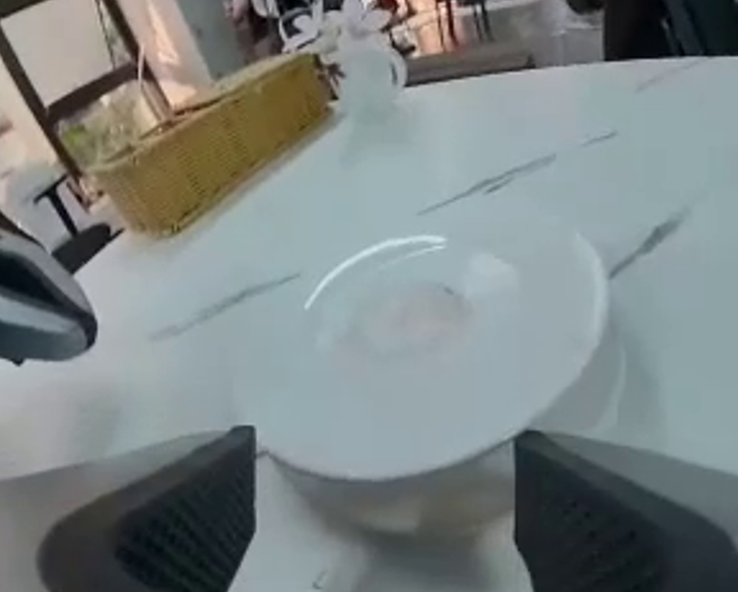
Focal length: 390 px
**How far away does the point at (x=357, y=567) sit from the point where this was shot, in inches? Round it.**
5 in.

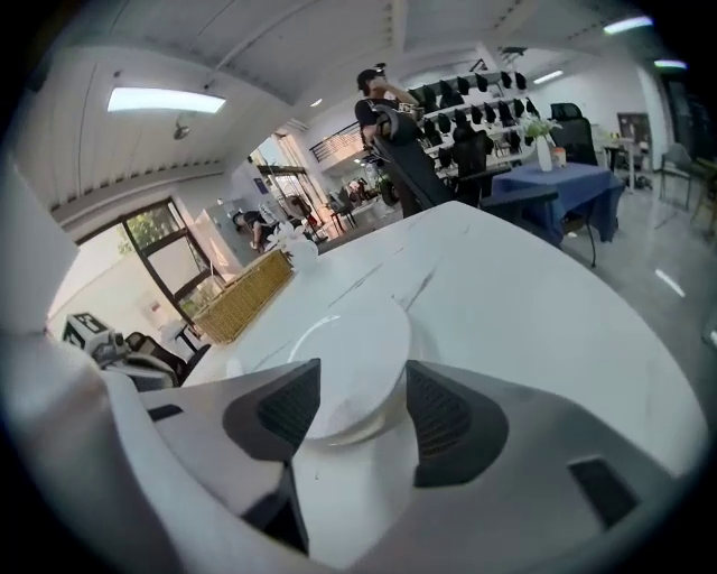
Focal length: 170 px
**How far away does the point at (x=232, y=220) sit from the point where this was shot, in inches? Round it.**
88 in.

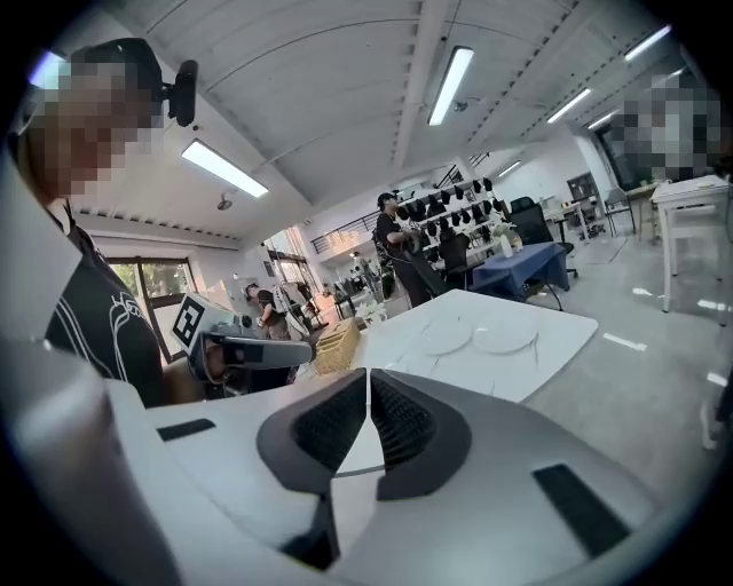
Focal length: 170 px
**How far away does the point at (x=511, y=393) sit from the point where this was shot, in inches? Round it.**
8 in.

